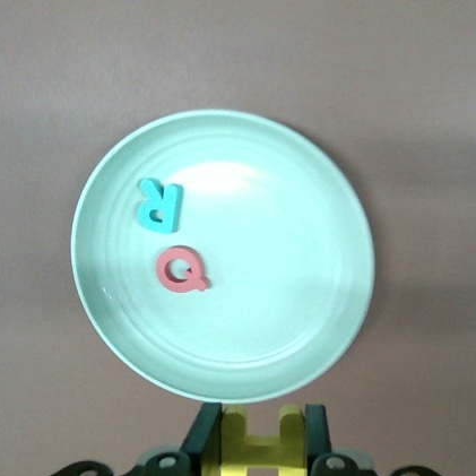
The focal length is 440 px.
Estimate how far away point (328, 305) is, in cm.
30.3
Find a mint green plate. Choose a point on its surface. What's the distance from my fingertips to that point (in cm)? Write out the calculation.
Where the fingertips would meet: at (262, 441), depth ≈ 16.4 cm
Mint green plate: at (271, 219), depth ≈ 29.4 cm
Forward = object depth - fingertip depth = 29.4 - 16.4 = 13.0 cm
Right of the fingertips ≈ -0.1 cm
Down from the fingertips ≈ -10.0 cm
Total distance = √(forward² + right² + down²) = √(13.0² + (-0.1)² + (-10.0)²) = 16.4 cm
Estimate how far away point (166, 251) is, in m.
0.30
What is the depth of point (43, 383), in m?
0.35
